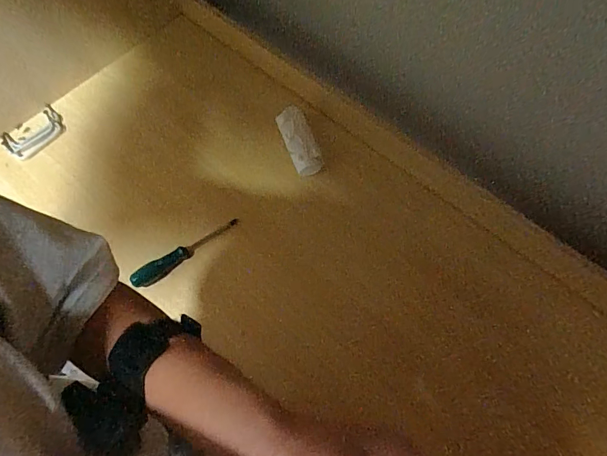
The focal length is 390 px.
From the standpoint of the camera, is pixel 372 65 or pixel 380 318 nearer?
pixel 380 318

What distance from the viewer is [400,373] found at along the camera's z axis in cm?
66.4

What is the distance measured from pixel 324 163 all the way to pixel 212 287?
295 millimetres

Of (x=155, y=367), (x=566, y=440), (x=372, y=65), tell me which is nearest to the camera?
(x=155, y=367)

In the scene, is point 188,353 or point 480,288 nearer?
point 188,353

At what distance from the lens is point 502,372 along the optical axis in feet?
2.140

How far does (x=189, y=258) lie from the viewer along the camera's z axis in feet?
2.107

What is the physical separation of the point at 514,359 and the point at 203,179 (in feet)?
2.012

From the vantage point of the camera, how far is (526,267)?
25.35 inches

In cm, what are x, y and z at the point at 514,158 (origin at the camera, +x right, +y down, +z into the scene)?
(31.7, -10.5, 60.2)

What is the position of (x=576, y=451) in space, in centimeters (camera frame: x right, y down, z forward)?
(39.2, 32.1, 57.8)

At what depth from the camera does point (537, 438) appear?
0.600 m

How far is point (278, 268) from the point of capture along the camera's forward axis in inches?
25.96

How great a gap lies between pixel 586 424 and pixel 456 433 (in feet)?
0.589

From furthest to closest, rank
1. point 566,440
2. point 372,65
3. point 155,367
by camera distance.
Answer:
1. point 372,65
2. point 566,440
3. point 155,367

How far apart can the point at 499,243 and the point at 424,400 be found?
28.5 centimetres

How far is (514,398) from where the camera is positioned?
63.1 centimetres

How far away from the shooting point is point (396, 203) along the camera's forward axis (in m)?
0.669

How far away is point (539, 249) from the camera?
0.634 meters

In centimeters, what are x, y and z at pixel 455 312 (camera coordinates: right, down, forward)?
(25.8, 14.4, 67.5)

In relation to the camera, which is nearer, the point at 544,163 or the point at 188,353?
the point at 188,353

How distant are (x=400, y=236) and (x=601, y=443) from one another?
1.319ft

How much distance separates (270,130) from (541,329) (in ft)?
1.886
